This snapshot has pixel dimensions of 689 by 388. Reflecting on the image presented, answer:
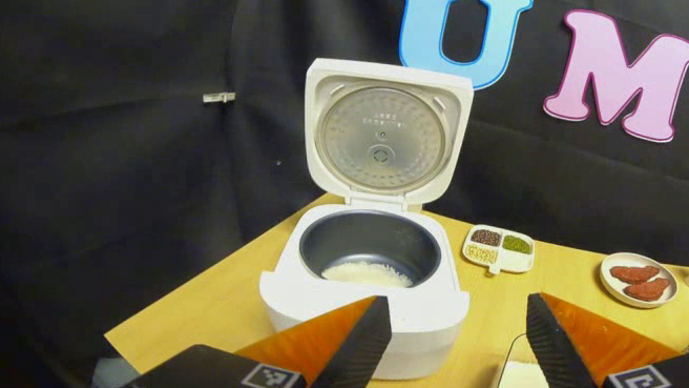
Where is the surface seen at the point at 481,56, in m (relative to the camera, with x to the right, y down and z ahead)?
(0.303, -0.362, 0.666)

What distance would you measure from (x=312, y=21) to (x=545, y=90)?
0.650m

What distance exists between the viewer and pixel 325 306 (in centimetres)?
33.2

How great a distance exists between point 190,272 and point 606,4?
59.50 inches

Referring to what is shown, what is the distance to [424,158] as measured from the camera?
1.649ft

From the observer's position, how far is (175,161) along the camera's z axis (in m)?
0.926

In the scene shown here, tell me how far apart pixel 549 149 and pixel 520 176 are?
0.107 meters

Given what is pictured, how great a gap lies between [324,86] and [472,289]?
479mm

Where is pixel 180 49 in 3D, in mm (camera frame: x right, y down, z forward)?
(-500, -410, 789)

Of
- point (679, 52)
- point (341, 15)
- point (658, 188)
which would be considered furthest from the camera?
point (341, 15)

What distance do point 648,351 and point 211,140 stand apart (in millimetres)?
1106

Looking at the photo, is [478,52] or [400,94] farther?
[478,52]

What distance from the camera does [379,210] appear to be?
0.551 m

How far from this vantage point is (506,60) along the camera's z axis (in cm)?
64.4

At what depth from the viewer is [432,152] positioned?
492 mm

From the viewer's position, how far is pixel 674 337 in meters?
0.345

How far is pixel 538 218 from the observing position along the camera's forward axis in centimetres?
76.5

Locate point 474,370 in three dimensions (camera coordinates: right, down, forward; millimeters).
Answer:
(159, 303, 407)

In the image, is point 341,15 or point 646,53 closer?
point 646,53

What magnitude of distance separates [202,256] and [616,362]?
1.214 metres

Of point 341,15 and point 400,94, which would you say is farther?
point 341,15

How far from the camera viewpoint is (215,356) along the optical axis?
9.2cm

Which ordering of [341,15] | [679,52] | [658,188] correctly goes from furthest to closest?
[341,15] > [658,188] > [679,52]
